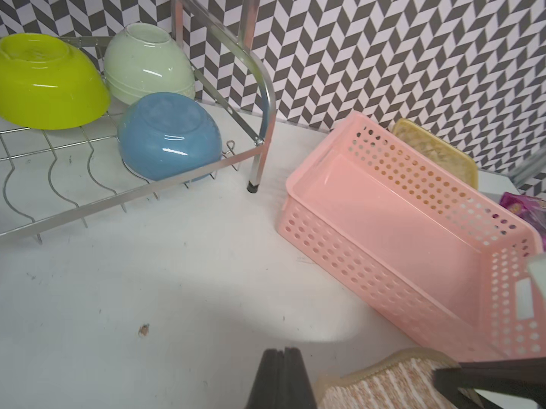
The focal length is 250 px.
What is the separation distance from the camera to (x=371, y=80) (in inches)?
20.68

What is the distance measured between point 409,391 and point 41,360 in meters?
0.313

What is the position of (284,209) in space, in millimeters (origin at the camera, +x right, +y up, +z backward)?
(14, -6, -325)

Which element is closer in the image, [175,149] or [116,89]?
[175,149]

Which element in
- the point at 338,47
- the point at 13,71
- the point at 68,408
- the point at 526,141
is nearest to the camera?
the point at 68,408

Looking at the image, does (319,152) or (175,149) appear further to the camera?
(319,152)

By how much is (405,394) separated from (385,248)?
0.694ft

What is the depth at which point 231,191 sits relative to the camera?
0.368 metres

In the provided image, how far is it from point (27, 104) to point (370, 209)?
48.6cm

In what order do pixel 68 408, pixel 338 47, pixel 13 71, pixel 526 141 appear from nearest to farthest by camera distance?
pixel 68 408, pixel 13 71, pixel 338 47, pixel 526 141

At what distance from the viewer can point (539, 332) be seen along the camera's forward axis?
308 millimetres

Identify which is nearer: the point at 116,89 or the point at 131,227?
the point at 131,227

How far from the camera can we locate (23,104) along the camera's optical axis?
0.253 meters

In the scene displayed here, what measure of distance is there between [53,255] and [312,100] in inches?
19.69

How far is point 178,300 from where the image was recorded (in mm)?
262

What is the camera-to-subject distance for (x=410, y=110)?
1.910 ft

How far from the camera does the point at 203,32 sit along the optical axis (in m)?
0.429

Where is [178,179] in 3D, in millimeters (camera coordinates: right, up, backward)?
(-104, 25, -270)

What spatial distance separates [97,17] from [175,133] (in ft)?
0.996

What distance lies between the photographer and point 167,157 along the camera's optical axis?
275 millimetres

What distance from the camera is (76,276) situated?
0.789 ft

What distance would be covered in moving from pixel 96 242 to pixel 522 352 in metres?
0.492

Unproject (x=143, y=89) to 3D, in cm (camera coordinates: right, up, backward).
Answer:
(-17.1, 14.2, -32.2)
